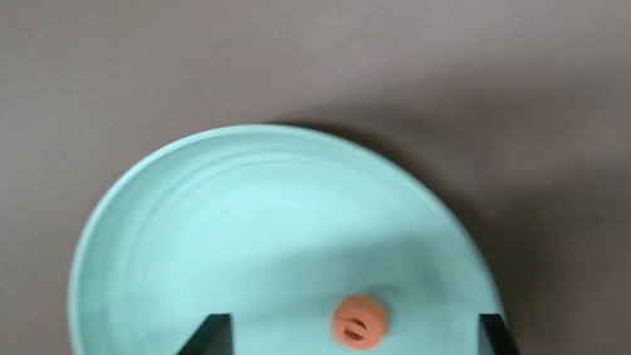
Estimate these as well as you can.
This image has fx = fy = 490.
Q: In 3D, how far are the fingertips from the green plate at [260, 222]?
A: 82 mm
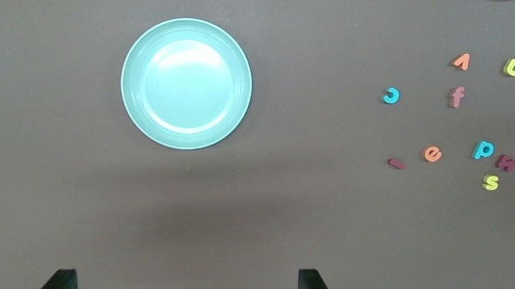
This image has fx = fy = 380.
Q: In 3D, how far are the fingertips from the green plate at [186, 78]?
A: 447 mm
